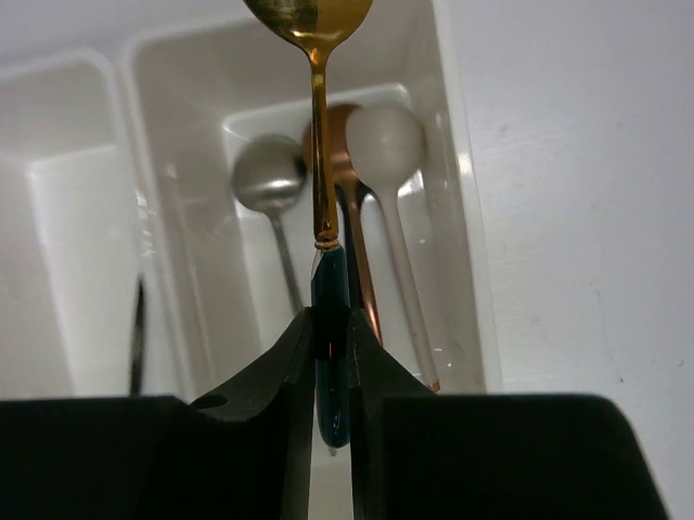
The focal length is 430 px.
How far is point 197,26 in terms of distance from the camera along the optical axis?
0.177 meters

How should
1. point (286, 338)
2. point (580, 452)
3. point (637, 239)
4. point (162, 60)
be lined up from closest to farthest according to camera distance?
point (580, 452) < point (286, 338) < point (162, 60) < point (637, 239)

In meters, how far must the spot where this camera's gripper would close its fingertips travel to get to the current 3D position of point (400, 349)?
0.133

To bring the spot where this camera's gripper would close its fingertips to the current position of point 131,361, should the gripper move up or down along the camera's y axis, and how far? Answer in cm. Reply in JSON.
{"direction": "down", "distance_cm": 4.7}

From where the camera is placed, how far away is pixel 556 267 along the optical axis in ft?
0.867

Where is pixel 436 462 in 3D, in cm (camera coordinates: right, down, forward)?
(0.6, 1.4, 3.1)

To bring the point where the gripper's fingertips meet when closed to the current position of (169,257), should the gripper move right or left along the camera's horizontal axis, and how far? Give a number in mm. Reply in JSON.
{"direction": "left", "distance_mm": 74}

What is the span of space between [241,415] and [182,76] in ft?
0.640

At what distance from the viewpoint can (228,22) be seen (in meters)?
0.176

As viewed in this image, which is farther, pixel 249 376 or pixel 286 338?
pixel 286 338

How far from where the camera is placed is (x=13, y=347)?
255 millimetres

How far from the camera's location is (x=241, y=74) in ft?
0.716

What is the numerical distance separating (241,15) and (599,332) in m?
0.264

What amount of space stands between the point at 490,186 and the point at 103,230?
25.1 cm

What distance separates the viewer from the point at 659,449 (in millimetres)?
268

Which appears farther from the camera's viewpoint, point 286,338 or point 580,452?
point 286,338

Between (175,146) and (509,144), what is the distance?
19.1 cm

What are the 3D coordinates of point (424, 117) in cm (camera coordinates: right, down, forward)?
(3.9, -7.6, 22.3)

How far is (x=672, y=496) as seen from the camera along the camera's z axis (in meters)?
0.270

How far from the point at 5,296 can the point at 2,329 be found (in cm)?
2.0

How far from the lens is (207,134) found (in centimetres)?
25.5

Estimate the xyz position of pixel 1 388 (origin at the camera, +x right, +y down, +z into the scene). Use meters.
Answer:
(-0.201, 0.073, 0.245)

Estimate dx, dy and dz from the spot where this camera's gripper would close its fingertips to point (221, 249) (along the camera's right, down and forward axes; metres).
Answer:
(-0.068, -0.027, 0.096)

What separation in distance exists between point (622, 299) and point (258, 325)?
0.753ft

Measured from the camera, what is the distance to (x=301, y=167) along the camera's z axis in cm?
25.5

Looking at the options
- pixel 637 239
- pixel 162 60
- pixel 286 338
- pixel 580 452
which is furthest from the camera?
pixel 637 239

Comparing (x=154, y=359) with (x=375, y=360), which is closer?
(x=375, y=360)
